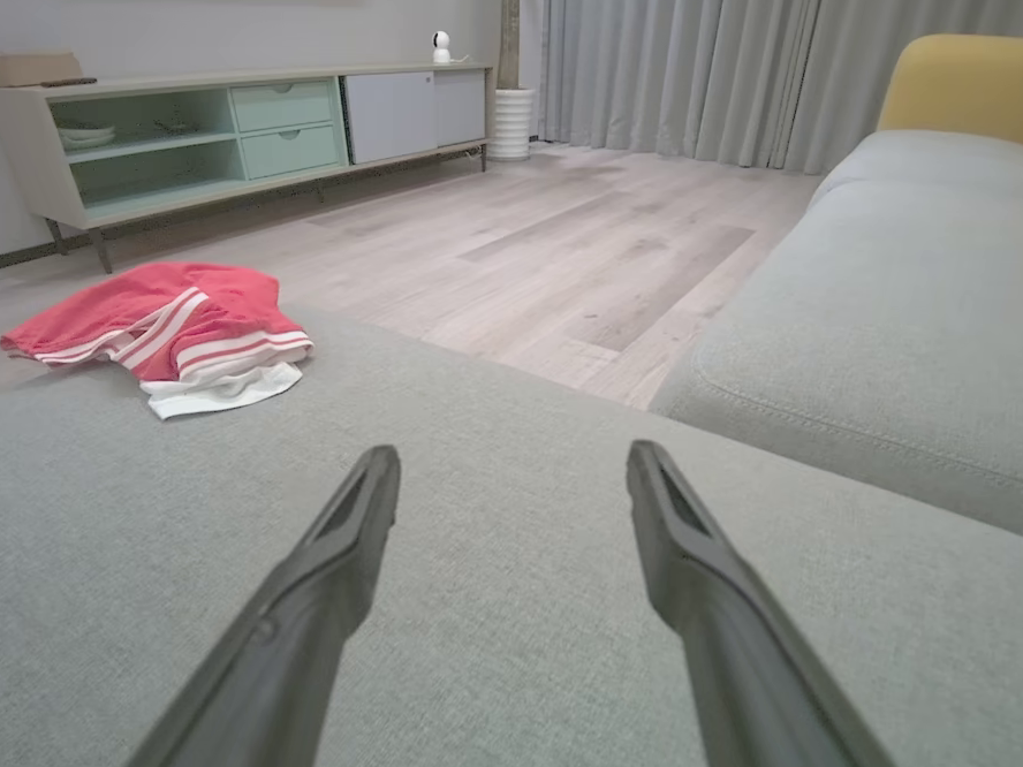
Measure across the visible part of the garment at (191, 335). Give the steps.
Actual size ≈ 21.1 cm
Edges: (36, 360), (291, 320)
Size in the image = √((291 - 36)² + (360 - 320)²) = 258 px
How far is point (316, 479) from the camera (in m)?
0.326
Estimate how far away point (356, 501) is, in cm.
9.5
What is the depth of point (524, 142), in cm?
327.0
